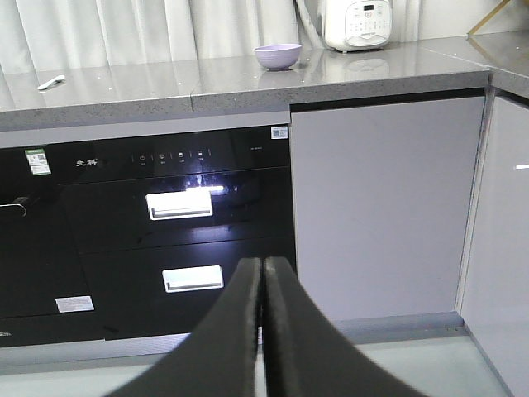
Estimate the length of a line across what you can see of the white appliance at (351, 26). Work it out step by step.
Actual span: about 21.7 cm
Edge pixels: (322, 26), (391, 26)
Span in pixels = 391 - 322 = 69 px
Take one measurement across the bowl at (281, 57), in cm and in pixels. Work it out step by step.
Actual span: about 11.9 cm
Edge pixels: (256, 57), (298, 57)
Span in pixels = 298 - 256 = 42 px
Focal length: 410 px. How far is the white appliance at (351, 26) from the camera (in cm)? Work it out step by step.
Distance = focal length * actual span / span in pixels = 410 * 21.7 / 69 = 128.9 cm
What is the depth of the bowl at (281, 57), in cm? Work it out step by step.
Distance = focal length * actual span / span in pixels = 410 * 11.9 / 42 = 116.2 cm
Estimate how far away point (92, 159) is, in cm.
101.7
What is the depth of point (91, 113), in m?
0.953
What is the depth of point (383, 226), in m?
1.136
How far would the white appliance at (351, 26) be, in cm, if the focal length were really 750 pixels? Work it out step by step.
Distance = focal length * actual span / span in pixels = 750 * 21.7 / 69 = 235.9 cm
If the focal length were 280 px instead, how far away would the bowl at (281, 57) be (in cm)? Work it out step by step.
Distance = focal length * actual span / span in pixels = 280 * 11.9 / 42 = 79.3 cm
